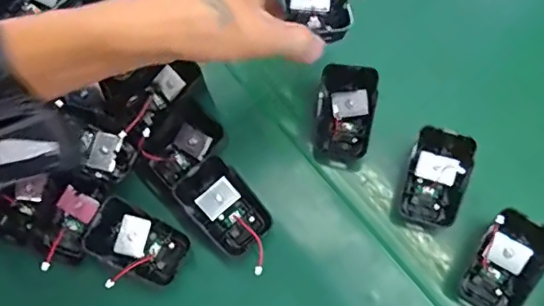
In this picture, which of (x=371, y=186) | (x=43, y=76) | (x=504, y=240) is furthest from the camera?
(x=371, y=186)

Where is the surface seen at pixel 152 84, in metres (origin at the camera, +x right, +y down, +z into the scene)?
(-0.096, -0.055, 0.408)

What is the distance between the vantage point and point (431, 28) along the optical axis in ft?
1.752

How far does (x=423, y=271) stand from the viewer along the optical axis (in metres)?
0.372

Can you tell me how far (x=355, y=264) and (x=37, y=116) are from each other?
0.230 m

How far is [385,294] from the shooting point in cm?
35.8

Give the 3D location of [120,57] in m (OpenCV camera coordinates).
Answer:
(-0.084, -0.053, 0.279)

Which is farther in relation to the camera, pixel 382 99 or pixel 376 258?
pixel 382 99

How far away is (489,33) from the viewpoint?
52.0cm

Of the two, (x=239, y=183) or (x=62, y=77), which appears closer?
(x=62, y=77)

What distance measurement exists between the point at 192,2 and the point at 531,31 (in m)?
0.383

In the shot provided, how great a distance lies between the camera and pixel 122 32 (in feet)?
0.877

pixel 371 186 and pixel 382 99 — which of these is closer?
pixel 371 186

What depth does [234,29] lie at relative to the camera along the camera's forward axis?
0.290 metres

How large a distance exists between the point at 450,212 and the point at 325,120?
11.6cm

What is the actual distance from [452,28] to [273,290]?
0.343 metres

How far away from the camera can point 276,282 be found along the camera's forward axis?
0.356 meters

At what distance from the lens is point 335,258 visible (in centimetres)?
36.4

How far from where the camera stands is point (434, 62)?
540mm

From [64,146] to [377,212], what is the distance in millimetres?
232

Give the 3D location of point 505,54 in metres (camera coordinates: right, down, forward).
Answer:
(0.239, -0.101, 0.518)

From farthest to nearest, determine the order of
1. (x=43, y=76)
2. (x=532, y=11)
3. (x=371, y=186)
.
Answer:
(x=532, y=11), (x=371, y=186), (x=43, y=76)
